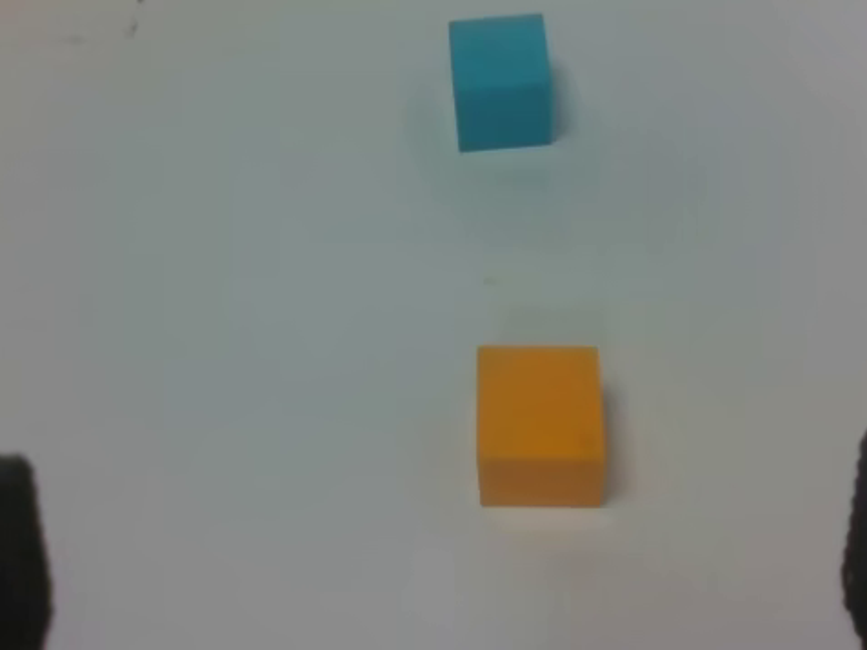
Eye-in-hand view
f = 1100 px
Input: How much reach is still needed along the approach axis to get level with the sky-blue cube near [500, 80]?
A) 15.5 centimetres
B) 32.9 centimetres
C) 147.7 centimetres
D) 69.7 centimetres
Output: B)
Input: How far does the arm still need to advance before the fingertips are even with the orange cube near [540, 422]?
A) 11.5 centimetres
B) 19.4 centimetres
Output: B)
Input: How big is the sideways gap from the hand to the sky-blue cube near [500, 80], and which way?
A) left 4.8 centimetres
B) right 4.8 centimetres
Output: B)
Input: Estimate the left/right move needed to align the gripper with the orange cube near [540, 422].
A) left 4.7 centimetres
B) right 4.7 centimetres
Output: B)
